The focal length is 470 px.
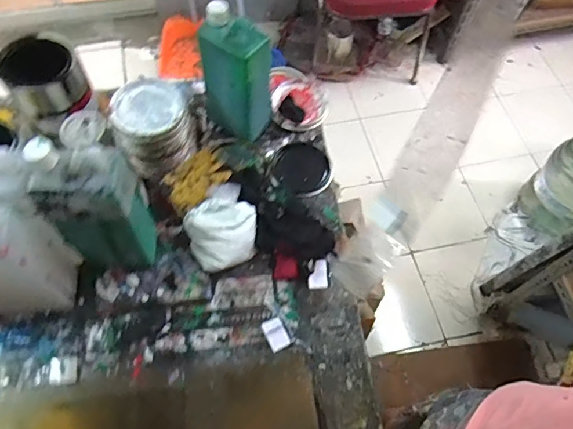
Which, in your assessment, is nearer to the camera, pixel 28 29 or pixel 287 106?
pixel 287 106

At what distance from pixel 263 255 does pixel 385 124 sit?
1320 millimetres

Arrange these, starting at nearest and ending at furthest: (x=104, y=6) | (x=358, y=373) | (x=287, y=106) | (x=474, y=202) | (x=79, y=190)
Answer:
(x=79, y=190)
(x=358, y=373)
(x=287, y=106)
(x=474, y=202)
(x=104, y=6)

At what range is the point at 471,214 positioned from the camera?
66.48 inches

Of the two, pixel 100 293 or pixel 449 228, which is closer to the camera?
pixel 100 293

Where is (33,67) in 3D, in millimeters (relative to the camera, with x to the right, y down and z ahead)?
(-353, -205, 650)

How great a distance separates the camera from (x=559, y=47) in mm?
2091

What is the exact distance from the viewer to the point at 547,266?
120.2cm

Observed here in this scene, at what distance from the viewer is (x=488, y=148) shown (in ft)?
6.972

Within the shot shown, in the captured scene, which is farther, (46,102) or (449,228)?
(449,228)

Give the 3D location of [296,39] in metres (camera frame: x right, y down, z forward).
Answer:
(0.044, -0.807, 2.140)

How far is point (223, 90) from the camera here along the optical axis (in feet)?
2.308

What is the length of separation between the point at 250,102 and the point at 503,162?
4.506 ft

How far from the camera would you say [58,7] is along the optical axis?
215.1cm

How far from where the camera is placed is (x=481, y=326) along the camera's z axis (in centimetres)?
149.9

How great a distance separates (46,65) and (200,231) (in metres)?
0.325

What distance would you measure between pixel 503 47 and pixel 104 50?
5.957 ft

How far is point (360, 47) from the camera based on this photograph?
6.750 ft

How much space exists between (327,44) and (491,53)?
79.3 cm

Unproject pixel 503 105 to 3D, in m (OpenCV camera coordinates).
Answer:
(0.965, -0.483, 2.068)

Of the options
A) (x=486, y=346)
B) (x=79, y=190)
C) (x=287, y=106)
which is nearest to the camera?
(x=79, y=190)

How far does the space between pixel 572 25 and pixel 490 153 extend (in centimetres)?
63.4

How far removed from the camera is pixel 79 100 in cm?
70.5
